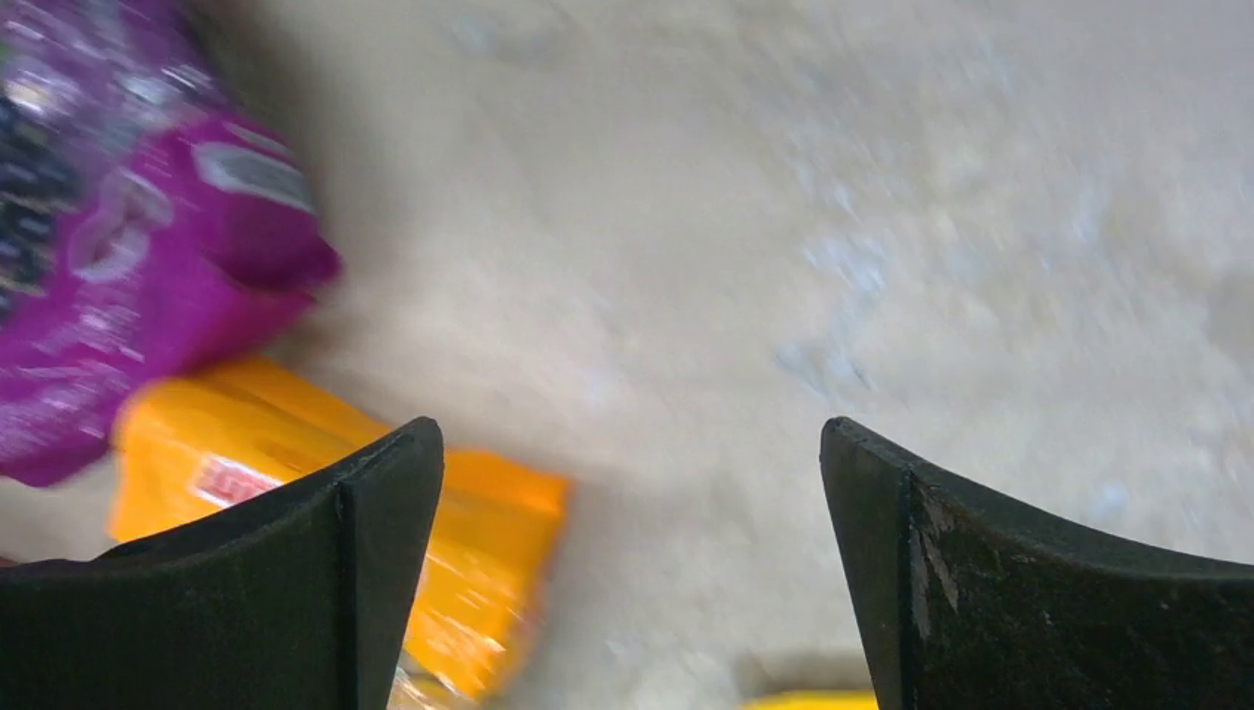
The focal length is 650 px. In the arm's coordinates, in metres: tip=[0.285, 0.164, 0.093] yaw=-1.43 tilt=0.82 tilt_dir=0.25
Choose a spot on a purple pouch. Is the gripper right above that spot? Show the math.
Purple pouch: at (167, 258)
Going straight down, the gripper lands at: (662, 387)
Gap right in the picture ≈ -0.141 m
Gap up in the picture ≈ 0.044 m
Picture right, in the arm's axes = (cos(yaw), sin(yaw)) = (cos(-1.43), sin(-1.43)) = (0.140, -0.990)
Picture up, in the arm's axes = (-sin(yaw), cos(yaw)) = (0.990, 0.140)
Move = gap right × picture right + gap up × picture up = -0.141 × (0.140, -0.990) + 0.044 × (0.990, 0.140) = (0.024, 0.146) m
Goal = tip + move = (0.285, 0.164) + (0.024, 0.146) = (0.309, 0.310) m
Length of the move = √(0.024² + 0.146²) = 0.148 m
Lined up (within 0.02 m)? 0.148 ≥ 0.02, so no
